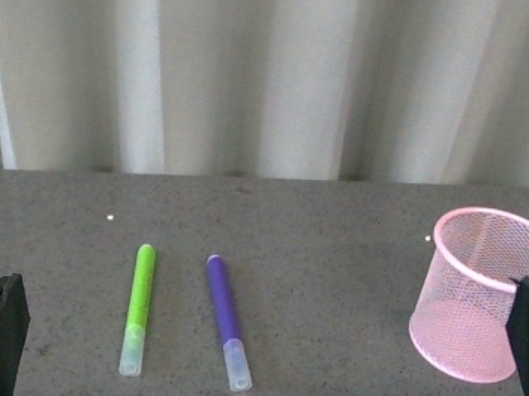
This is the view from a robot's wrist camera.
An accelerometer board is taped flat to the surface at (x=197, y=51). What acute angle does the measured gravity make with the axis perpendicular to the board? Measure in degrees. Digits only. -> 86
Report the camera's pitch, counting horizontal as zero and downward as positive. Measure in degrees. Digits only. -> 33
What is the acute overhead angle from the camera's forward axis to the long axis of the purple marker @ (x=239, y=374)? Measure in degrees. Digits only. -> 16
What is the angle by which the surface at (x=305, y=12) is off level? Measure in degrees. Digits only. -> 86
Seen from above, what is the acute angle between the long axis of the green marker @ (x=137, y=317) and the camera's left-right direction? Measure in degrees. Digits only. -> 87
